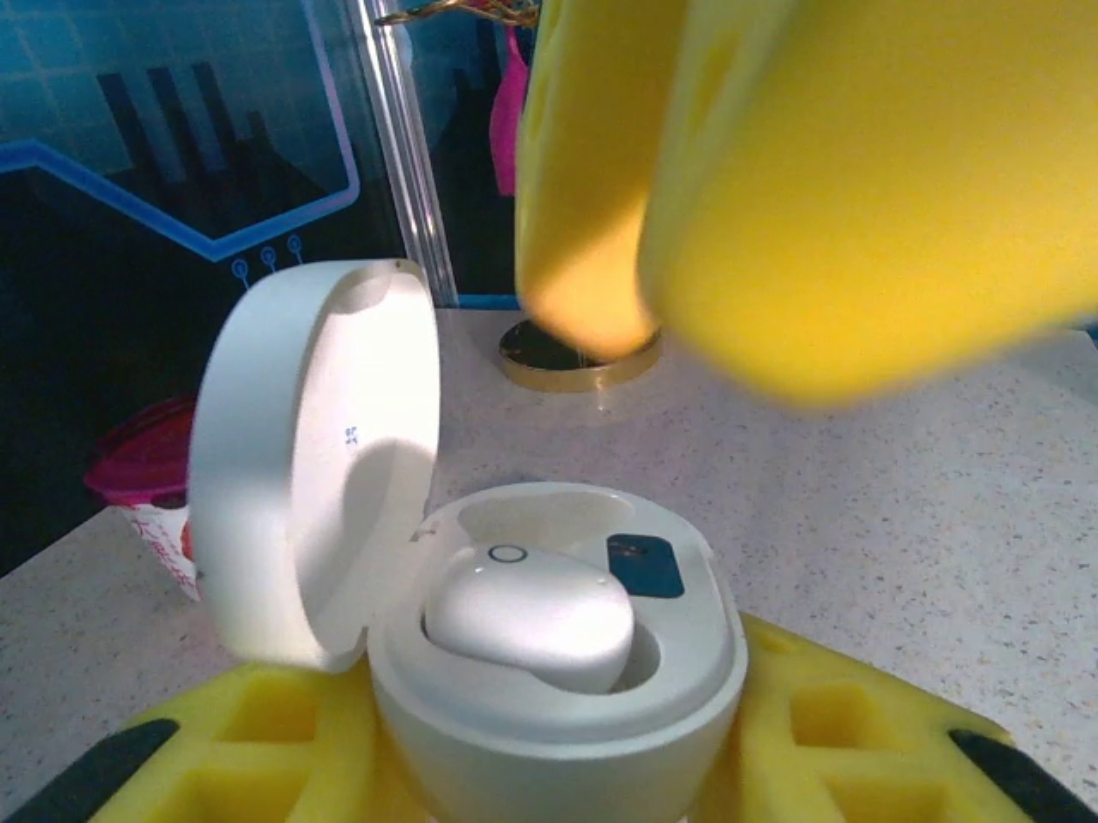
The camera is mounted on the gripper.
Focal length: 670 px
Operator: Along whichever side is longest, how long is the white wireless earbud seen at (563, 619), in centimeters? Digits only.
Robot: 2.1
